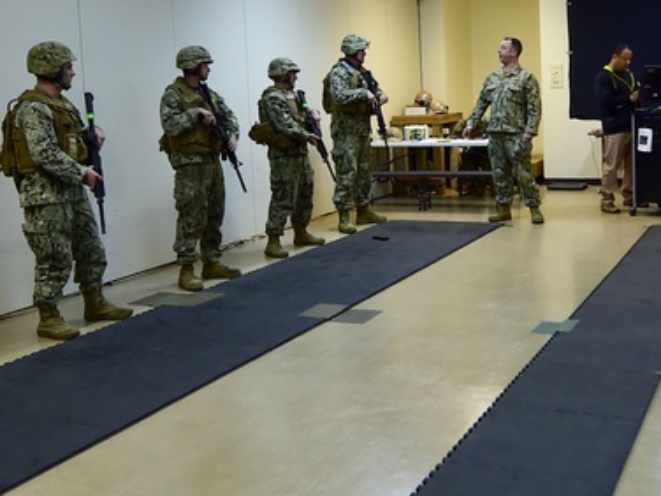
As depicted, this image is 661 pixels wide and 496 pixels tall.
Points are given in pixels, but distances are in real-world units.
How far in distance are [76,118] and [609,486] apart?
3.68m

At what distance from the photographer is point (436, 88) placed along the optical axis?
12.7m

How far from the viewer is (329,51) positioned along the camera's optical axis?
10347 millimetres

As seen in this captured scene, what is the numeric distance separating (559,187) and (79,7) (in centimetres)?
714

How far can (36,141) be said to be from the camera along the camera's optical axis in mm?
5211

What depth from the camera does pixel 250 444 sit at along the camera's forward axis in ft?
12.2

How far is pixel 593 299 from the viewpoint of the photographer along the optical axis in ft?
19.1

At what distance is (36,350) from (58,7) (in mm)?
2523

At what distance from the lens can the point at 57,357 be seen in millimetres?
4969

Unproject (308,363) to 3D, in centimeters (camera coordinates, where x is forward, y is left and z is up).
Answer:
(476, 11, -56)

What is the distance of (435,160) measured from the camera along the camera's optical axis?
449 inches

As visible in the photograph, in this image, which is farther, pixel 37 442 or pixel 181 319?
pixel 181 319

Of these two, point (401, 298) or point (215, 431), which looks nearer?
point (215, 431)

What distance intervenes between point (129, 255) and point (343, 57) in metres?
2.88

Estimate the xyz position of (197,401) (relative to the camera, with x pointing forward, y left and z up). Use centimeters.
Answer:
(423, 58, -67)

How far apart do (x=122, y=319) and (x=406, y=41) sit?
747cm

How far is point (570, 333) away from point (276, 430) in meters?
1.96

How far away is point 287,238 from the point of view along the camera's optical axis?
901 cm

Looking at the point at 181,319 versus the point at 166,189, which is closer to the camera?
the point at 181,319

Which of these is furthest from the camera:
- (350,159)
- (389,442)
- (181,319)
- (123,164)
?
(350,159)

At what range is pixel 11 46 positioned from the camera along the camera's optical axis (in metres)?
6.06

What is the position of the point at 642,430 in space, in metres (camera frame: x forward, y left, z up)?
(3.70, -1.18, -0.69)

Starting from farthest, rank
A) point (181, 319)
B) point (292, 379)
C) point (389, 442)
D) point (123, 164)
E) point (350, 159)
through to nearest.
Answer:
point (350, 159)
point (123, 164)
point (181, 319)
point (292, 379)
point (389, 442)
